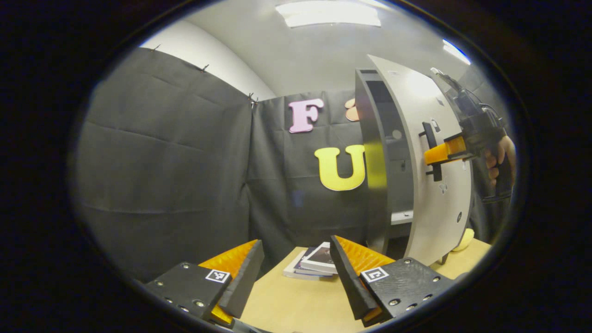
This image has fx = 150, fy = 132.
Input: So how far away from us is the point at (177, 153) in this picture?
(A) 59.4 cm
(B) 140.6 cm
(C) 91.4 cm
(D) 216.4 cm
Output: A
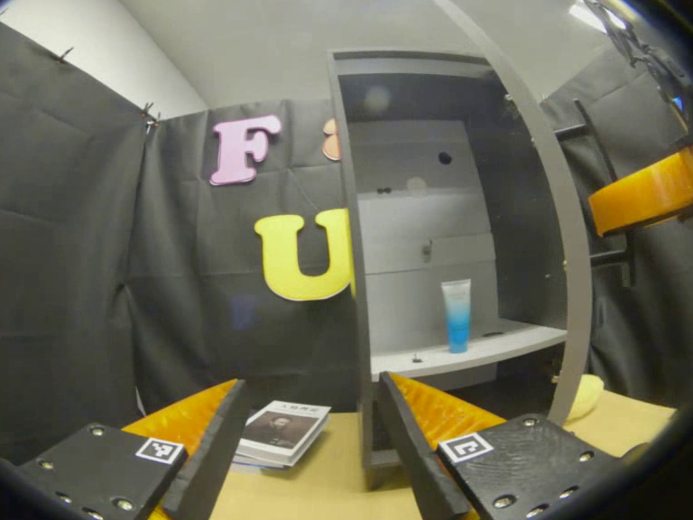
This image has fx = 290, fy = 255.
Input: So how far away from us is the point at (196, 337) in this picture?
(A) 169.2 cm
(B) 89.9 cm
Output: B
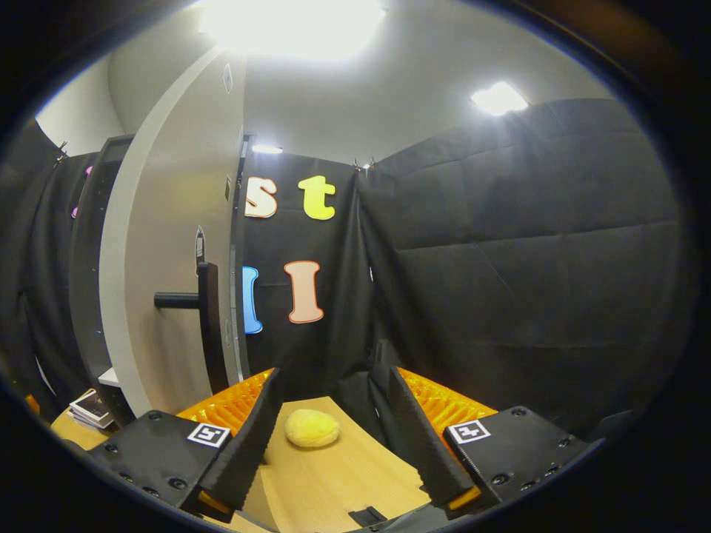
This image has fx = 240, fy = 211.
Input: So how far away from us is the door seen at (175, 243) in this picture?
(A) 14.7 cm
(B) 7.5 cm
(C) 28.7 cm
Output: A
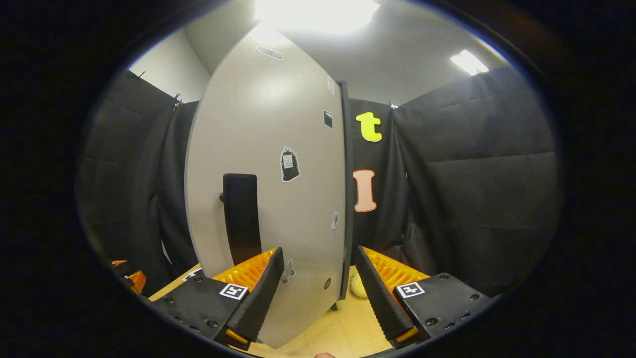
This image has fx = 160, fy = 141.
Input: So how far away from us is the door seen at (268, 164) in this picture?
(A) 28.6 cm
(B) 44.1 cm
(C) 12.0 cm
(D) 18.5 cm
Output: D
